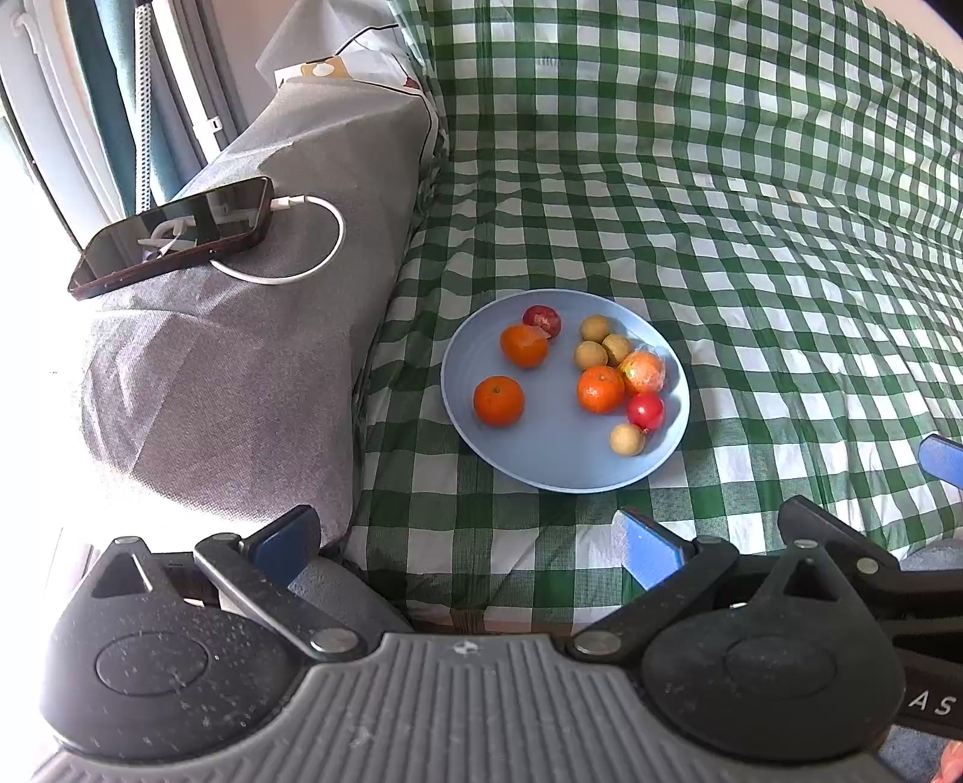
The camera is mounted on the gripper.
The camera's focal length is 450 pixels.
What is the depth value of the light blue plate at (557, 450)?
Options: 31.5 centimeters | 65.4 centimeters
31.5 centimeters
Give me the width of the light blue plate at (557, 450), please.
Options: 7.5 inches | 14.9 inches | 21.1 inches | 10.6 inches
7.5 inches
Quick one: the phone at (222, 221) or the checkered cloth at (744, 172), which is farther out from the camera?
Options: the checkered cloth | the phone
the checkered cloth
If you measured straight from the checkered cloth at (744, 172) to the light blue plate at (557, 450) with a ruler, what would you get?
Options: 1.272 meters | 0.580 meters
0.580 meters
